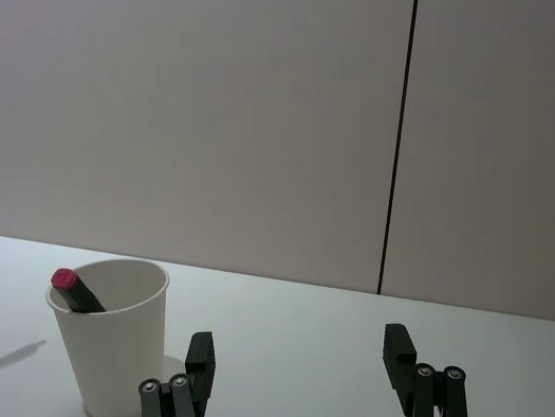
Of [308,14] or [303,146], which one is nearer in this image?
[308,14]

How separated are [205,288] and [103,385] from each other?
22.1cm

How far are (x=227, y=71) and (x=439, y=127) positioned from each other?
24.7 cm

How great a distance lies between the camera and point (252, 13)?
0.46m

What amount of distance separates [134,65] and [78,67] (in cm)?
8.0

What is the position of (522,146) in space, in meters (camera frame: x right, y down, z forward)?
(0.255, -0.064, 0.425)

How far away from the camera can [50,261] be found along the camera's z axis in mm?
590

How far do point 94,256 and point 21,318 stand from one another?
0.15 meters

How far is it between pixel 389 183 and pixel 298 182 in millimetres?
109

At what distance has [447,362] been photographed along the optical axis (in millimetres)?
407

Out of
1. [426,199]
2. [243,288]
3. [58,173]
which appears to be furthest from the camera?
[58,173]

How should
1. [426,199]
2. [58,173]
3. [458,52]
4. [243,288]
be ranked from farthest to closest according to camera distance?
[58,173] → [243,288] → [426,199] → [458,52]

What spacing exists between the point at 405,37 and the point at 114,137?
38.0cm

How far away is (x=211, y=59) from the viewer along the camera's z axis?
19.35 inches

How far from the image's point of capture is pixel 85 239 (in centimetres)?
63.0

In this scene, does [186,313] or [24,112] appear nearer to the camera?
[186,313]

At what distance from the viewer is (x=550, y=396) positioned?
0.36 m

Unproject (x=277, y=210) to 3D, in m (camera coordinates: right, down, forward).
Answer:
(0.000, 0.002, 0.533)

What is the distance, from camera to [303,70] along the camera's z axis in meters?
0.47

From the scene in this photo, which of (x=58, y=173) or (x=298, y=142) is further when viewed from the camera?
(x=58, y=173)

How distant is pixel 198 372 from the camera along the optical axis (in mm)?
148

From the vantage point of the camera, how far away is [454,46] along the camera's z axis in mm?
412

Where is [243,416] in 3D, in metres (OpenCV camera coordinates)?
(-0.028, 0.176, 0.347)
